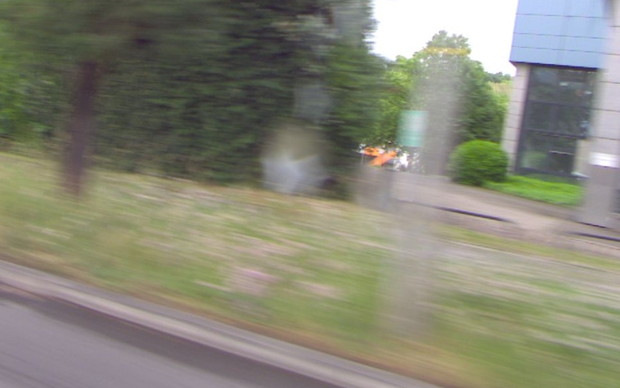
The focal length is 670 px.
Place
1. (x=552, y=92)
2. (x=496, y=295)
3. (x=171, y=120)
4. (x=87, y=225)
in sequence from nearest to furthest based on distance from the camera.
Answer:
1. (x=496, y=295)
2. (x=87, y=225)
3. (x=171, y=120)
4. (x=552, y=92)

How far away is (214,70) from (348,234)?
636cm

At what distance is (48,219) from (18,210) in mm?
513

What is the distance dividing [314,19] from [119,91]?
4.39 m

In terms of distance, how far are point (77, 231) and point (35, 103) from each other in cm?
989

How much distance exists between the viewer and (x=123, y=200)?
735cm

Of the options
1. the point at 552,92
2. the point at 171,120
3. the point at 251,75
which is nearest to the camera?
the point at 251,75

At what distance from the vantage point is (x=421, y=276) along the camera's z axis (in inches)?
202

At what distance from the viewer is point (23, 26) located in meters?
6.50

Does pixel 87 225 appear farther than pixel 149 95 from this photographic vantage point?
No

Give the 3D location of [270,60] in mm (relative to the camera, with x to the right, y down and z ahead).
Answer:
(-762, -2453, 12778)

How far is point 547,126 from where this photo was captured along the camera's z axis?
3784cm

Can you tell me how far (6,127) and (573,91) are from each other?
34605mm

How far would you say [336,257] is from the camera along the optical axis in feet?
20.0

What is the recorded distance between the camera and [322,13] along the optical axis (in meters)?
12.8

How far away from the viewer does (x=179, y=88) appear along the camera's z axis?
1342cm

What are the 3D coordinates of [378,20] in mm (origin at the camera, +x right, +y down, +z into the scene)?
(1470, -3666, 15051)

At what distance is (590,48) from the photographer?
36.3 metres

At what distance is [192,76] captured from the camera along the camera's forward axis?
43.6 ft

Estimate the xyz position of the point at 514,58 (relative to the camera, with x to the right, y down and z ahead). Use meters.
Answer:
(10.65, -7.00, 37.69)

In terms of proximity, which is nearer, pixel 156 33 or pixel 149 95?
pixel 156 33

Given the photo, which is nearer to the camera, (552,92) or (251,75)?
(251,75)

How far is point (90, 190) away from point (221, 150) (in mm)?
5639
